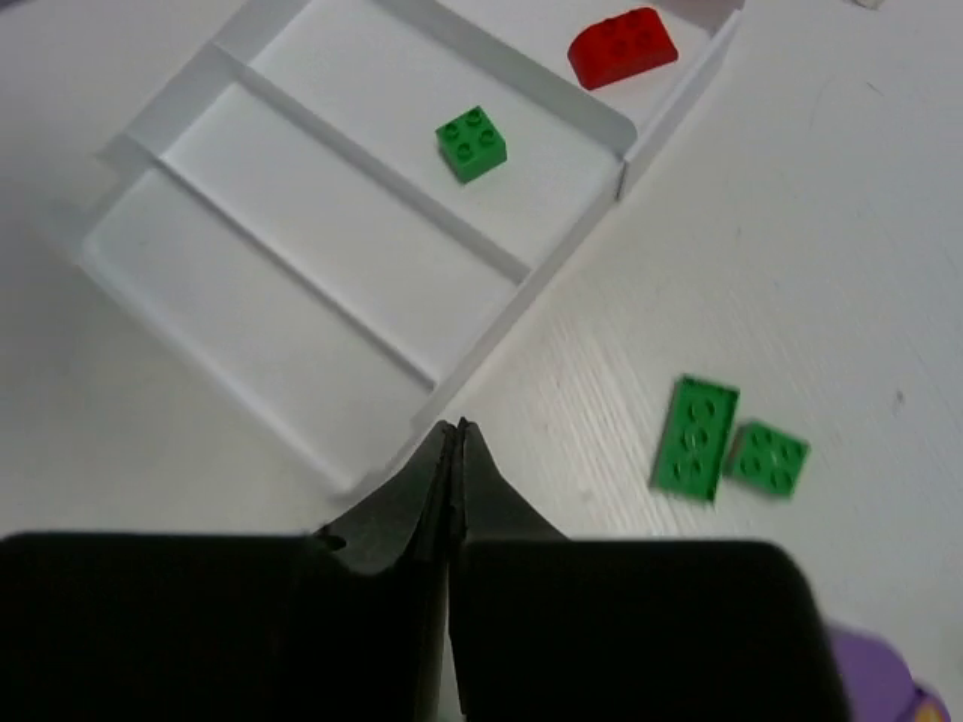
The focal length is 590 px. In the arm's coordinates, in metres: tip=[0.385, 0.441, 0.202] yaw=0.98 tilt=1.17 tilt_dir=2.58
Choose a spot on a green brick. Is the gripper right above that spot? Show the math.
Green brick: at (768, 458)
Spot straight below the gripper: (493, 491)
Gap right in the picture ≈ 0.141 m
Gap up in the picture ≈ 0.015 m
Picture right, in the arm's axes = (cos(yaw), sin(yaw)) = (cos(0.98), sin(0.98)) = (0.557, 0.830)
Picture up, in the arm's axes = (-sin(yaw), cos(yaw)) = (-0.830, 0.557)
Move = gap right · picture right + gap up · picture up = 0.141 · (0.557, 0.830) + 0.015 · (-0.830, 0.557) = (0.066, 0.125) m
Target = tip + move = (0.385, 0.441) + (0.066, 0.125) = (0.451, 0.566) m
Distance to move = √(0.066² + 0.125²) = 0.141 m
Lined up (within 0.02 m)? 0.141 ≥ 0.02, so no
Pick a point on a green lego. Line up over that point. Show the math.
Green lego: at (470, 142)
Spot straight below the gripper: (493, 491)
Gap right in the picture ≈ -0.014 m
Gap up in the picture ≈ 0.202 m
Picture right, in the arm's axes = (cos(yaw), sin(yaw)) = (cos(0.98), sin(0.98)) = (0.557, 0.830)
Picture up, in the arm's axes = (-sin(yaw), cos(yaw)) = (-0.830, 0.557)
Move = gap right · picture right + gap up · picture up = -0.014 · (0.557, 0.830) + 0.202 · (-0.830, 0.557) = (-0.175, 0.101) m
Target = tip + move = (0.385, 0.441) + (-0.175, 0.101) = (0.210, 0.542) m
Distance to move = √((-0.175)² + 0.101²) = 0.202 m
Already lined up (within 0.02 m)? 0.202 ≥ 0.02, so no
